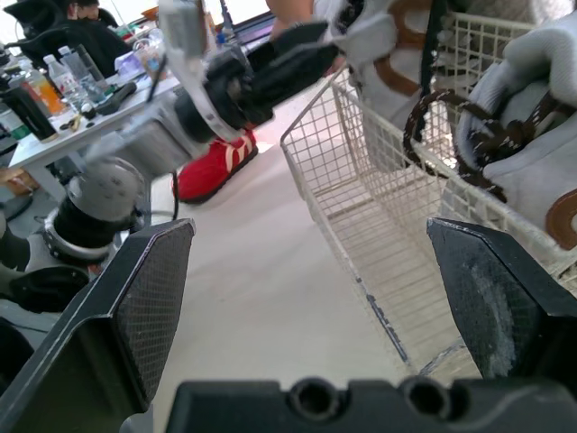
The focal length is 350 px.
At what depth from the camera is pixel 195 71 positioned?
0.259 metres

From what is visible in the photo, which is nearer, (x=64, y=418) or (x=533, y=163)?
(x=64, y=418)

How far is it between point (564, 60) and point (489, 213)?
2.52 inches

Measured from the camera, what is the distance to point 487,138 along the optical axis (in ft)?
0.473

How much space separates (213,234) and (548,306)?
1.371 feet

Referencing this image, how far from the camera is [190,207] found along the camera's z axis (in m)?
0.521

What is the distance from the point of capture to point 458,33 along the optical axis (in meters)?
0.235

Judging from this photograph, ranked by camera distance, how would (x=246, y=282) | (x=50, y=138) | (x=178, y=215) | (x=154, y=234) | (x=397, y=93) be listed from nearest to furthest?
(x=154, y=234) < (x=397, y=93) < (x=246, y=282) < (x=178, y=215) < (x=50, y=138)

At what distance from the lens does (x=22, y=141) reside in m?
1.240

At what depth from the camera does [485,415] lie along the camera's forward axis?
4.7 cm

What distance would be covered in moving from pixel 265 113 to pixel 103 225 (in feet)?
0.614

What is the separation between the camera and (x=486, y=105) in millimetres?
147

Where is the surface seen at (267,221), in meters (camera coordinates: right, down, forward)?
(-0.024, 0.007, 0.436)

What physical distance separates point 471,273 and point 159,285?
0.070 metres

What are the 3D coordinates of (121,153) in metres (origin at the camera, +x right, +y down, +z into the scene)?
(-0.138, -0.052, 0.292)

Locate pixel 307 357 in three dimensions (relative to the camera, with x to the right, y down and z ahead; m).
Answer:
(0.018, 0.116, 0.285)

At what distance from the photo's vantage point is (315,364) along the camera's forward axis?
279 mm

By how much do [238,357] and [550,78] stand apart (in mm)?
289

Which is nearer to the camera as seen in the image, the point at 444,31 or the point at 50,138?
the point at 444,31

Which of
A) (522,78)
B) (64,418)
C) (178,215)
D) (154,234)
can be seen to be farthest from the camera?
(178,215)

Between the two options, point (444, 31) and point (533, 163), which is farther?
point (444, 31)

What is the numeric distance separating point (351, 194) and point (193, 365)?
24.6cm

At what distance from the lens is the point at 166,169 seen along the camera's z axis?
30.7cm
